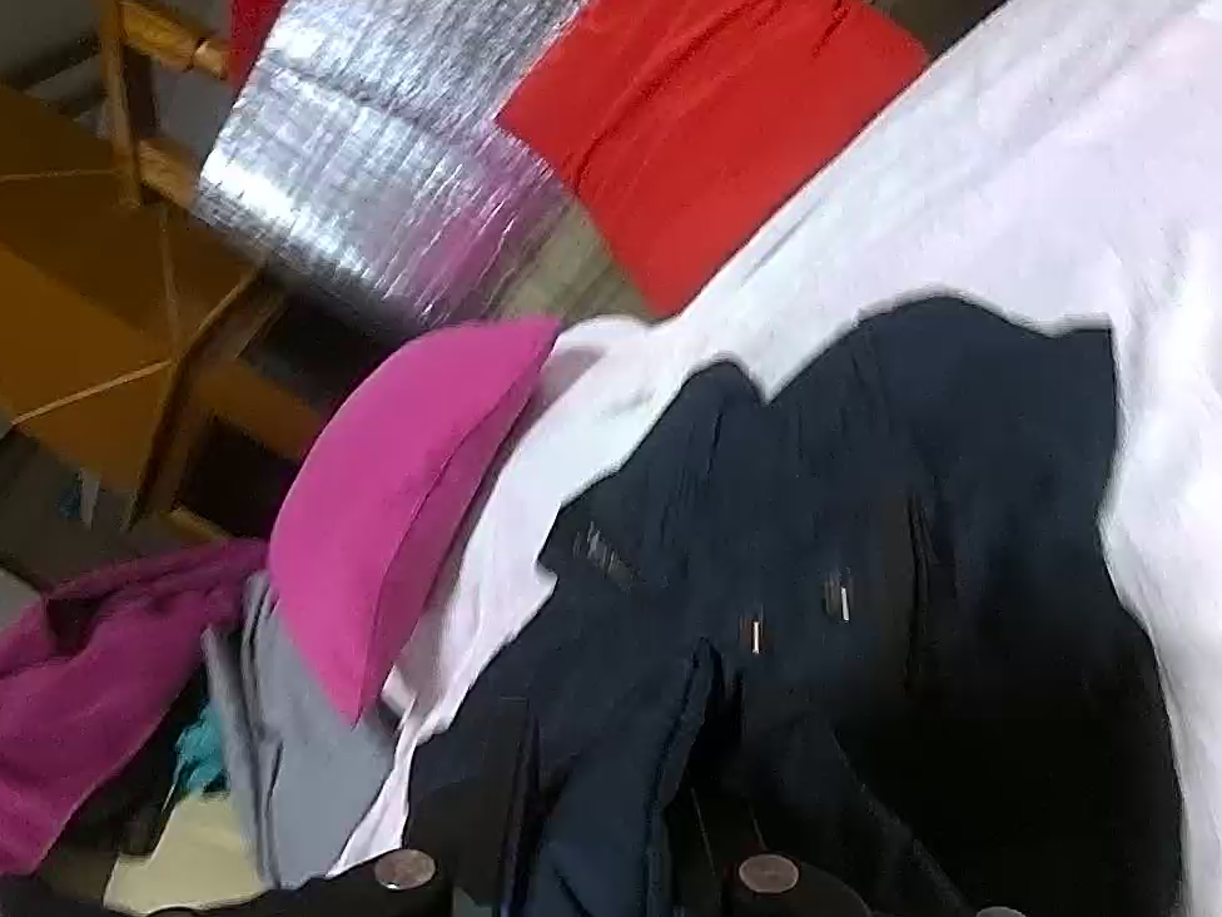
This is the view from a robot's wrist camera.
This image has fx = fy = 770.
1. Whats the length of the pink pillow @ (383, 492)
Roughly 0.341 metres.
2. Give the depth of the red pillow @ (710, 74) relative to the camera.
Around 0.660 metres.
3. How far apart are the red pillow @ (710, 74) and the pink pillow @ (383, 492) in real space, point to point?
approx 0.510 metres
